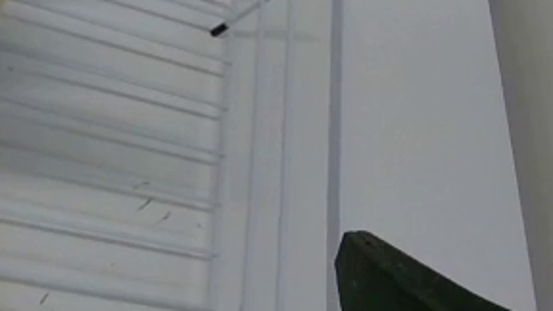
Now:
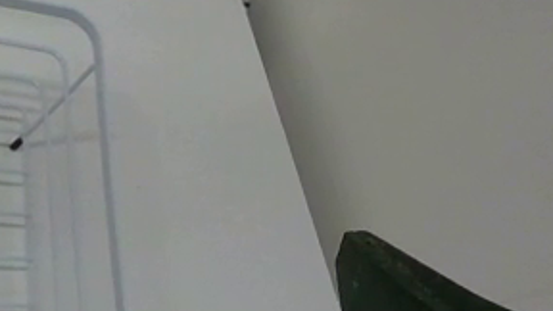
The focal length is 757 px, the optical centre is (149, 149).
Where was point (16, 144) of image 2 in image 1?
[218, 30]
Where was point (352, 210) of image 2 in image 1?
out of view
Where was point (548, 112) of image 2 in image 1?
out of view
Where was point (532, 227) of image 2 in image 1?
out of view
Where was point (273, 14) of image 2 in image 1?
out of view
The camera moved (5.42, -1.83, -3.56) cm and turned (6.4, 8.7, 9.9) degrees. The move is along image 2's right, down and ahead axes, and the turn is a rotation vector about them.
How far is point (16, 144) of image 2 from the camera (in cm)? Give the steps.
Same point in image 1: (218, 30)
Lens distortion: small
Corrected for the turn = (218, 30) rotated by (-6.4, -8.7, -9.9) degrees = (89, 115)
Parallax in x = 89 − 16 = 73 px
Pixels from centre = 89 − 149 = -60 px
Depth = (focal length × move right − pixels from centre × move ahead) / parallax = (757 × 5.42 − (-60) × (-3.56)) / 73 = (4102.94 − 213.6) / 73 = 3889.34 / 73 = 53.3 cm
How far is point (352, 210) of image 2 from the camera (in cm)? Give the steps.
Same point in image 1: out of view, so can't triangulate
Depth ≈ 62.2 cm
